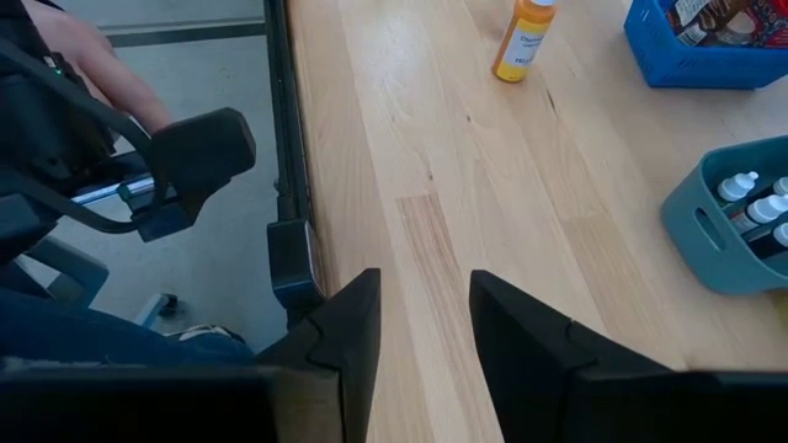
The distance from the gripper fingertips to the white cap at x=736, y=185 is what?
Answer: 325 millimetres
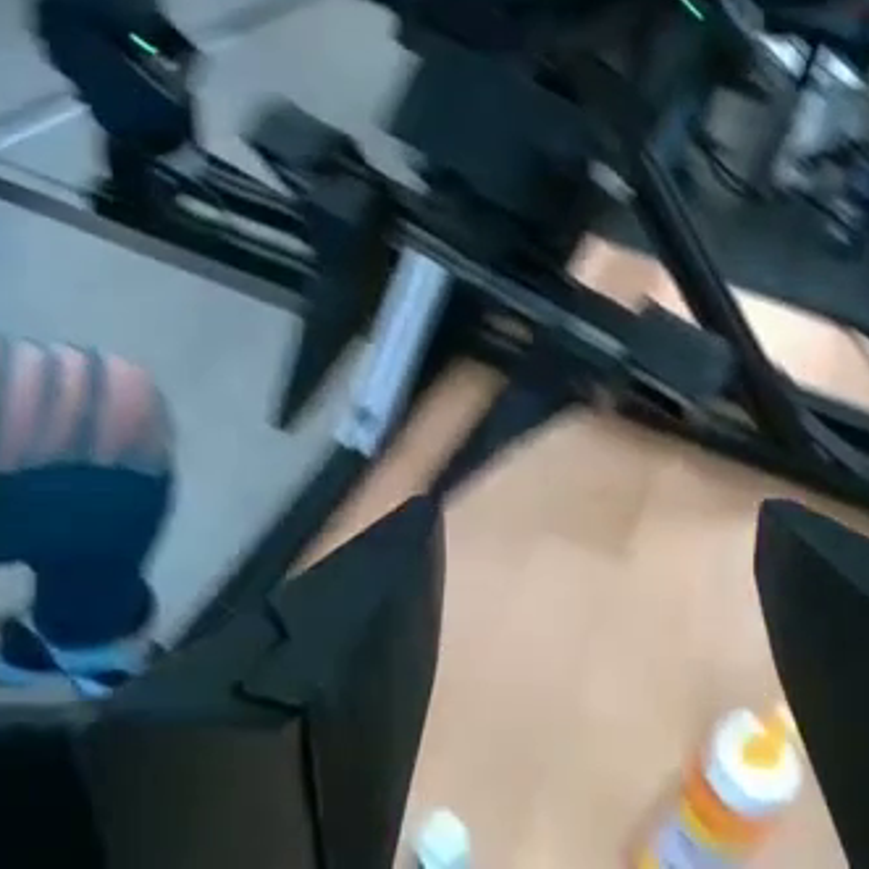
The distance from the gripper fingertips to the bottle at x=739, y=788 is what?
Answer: 207 millimetres
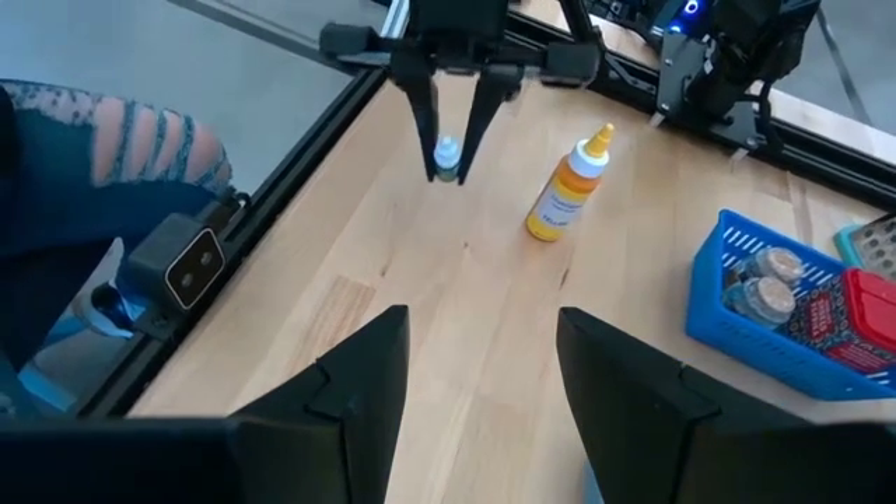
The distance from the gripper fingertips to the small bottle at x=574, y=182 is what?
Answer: 262 millimetres
